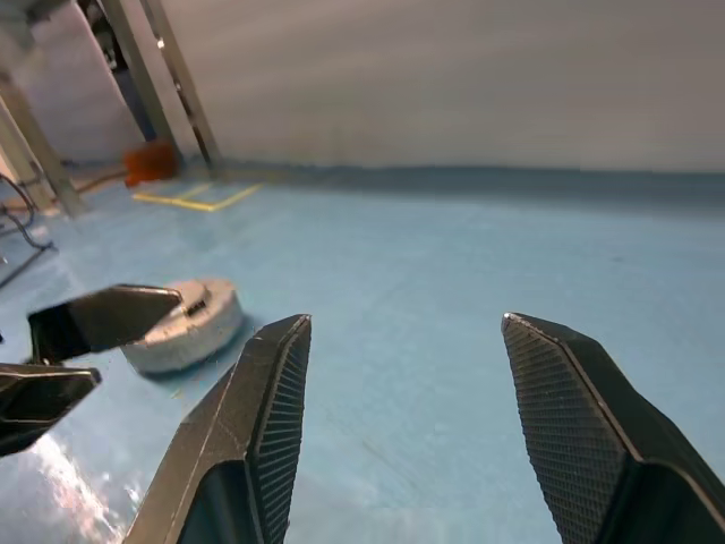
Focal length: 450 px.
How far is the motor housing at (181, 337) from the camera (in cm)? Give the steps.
Real size ≈ 9.3 cm
Opposite edges: (154, 374), (225, 280)
Apparent size = √((225 - 154)² + (374 - 280)²) = 118 px
Distance = focal length · real size / apparent size = 450 · 9.3 / 118 = 35.5 cm
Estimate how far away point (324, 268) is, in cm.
45.8
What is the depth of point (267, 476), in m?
0.069
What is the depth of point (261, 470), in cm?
6.5
